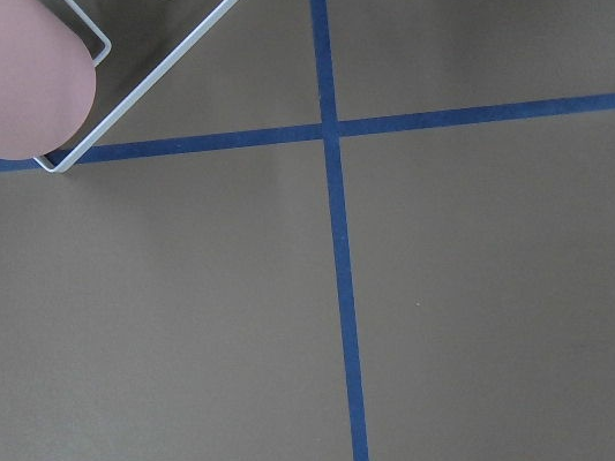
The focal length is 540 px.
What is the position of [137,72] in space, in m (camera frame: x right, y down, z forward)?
(-0.106, -0.099, 0.331)

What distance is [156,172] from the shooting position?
1.106ft

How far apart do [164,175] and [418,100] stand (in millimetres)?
166

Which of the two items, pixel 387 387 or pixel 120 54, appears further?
pixel 387 387

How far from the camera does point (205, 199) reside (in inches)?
13.35

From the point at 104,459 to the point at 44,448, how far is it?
40 mm

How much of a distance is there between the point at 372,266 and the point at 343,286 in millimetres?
22

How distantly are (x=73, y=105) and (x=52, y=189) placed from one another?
88 mm

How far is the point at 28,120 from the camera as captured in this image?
25.4 cm

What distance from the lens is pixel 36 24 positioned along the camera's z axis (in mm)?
241

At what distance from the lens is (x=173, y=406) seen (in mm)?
350

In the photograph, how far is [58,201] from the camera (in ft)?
1.108

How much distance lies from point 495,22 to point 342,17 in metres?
0.095

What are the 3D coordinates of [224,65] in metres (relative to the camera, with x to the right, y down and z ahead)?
(-0.052, -0.103, 0.332)

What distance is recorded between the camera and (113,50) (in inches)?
12.99

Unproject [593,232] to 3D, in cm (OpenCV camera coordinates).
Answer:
(18.2, 0.1, 34.5)

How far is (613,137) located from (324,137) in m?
0.181

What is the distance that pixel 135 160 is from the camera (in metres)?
0.336

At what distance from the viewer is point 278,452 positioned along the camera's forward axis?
354mm
